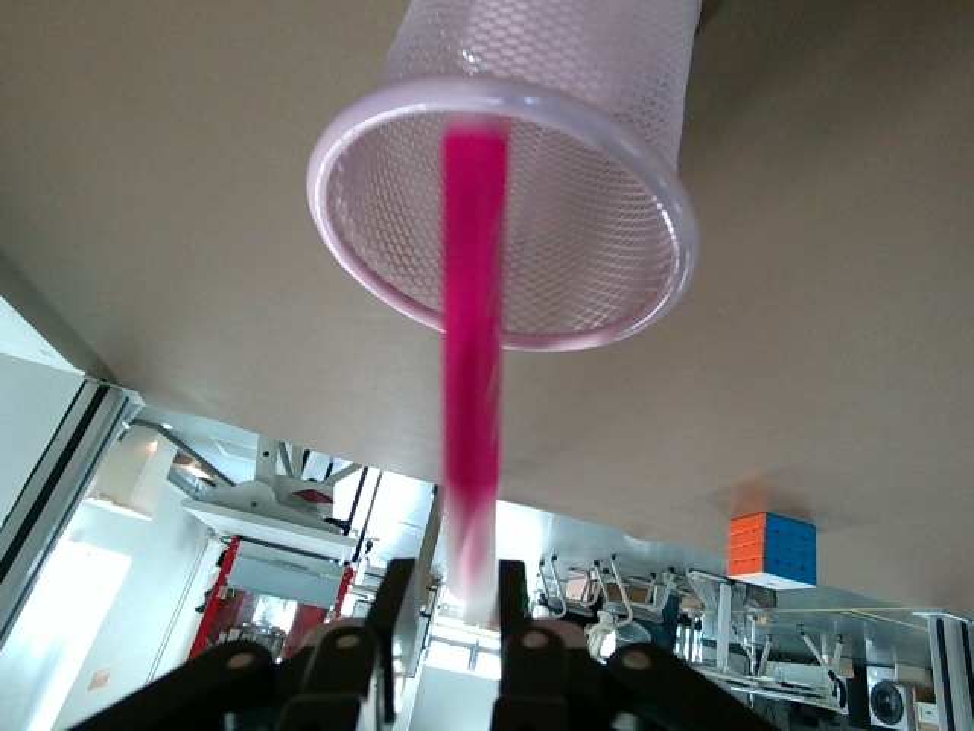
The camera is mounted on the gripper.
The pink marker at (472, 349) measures 0.5 inches across.
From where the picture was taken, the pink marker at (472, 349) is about 5.2 inches away.
